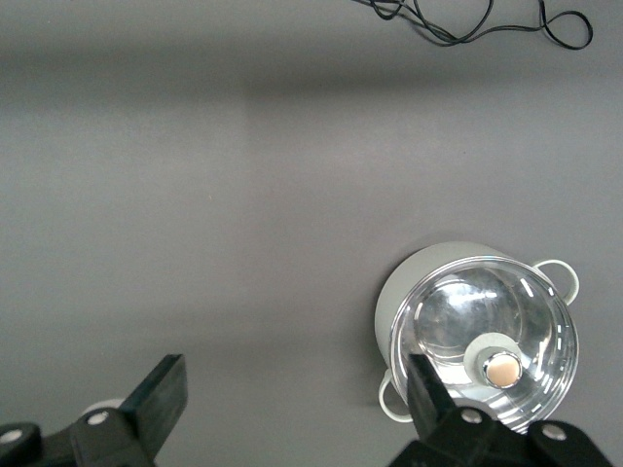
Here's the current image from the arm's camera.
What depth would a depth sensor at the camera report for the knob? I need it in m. 0.42 m
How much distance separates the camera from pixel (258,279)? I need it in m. 0.61 m
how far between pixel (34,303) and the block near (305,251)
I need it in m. I don't see the block anywhere in the frame.
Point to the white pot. (408,292)
